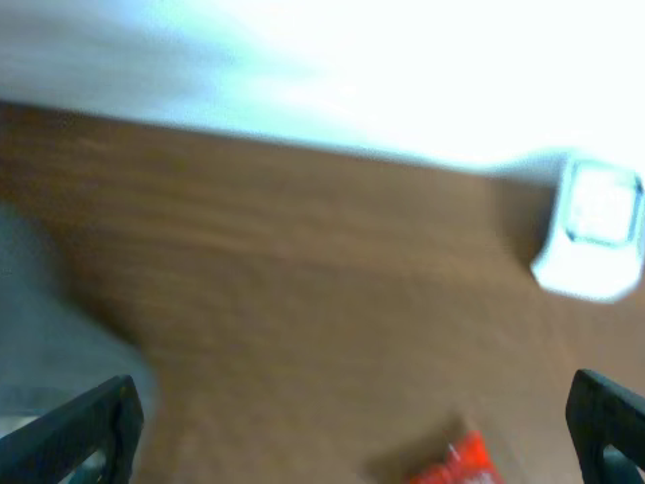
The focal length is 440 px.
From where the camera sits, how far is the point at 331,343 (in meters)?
0.468

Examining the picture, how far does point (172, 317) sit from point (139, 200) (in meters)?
0.154

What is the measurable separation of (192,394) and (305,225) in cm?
21.9

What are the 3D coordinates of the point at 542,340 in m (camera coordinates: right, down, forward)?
(0.241, 0.108, 0.459)

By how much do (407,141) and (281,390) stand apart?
1.036 ft

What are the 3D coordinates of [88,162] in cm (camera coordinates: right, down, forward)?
(-29.0, -9.9, 56.5)

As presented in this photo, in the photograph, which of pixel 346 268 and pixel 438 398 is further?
pixel 346 268

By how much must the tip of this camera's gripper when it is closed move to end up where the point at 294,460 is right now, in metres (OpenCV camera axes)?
(-0.033, 0.179, 0.332)

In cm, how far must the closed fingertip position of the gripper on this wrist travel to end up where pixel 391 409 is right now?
37.7

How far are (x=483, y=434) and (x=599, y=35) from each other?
380mm

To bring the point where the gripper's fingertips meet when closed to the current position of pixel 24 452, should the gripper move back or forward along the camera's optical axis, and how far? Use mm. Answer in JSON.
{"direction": "back", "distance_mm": 26}

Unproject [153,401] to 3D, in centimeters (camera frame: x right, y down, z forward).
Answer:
(-16.9, 16.1, 45.4)

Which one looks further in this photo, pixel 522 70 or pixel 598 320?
pixel 598 320

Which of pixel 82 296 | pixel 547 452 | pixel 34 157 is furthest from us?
pixel 34 157

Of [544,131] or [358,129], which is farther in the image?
[358,129]

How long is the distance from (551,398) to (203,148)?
49.8 cm

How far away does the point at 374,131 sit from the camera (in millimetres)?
514

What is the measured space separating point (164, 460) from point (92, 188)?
0.325m

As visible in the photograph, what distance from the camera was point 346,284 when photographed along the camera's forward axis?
0.492 m

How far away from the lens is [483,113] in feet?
1.464

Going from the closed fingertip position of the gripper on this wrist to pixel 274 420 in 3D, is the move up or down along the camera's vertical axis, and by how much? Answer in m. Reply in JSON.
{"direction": "down", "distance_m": 0.145}

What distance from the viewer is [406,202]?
1.731 feet

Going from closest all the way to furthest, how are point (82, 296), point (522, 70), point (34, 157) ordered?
point (522, 70)
point (82, 296)
point (34, 157)

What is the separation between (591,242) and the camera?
1.401ft

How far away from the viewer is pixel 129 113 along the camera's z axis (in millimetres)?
579

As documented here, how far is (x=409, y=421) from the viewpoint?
0.435m

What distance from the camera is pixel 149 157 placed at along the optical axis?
22.18 inches
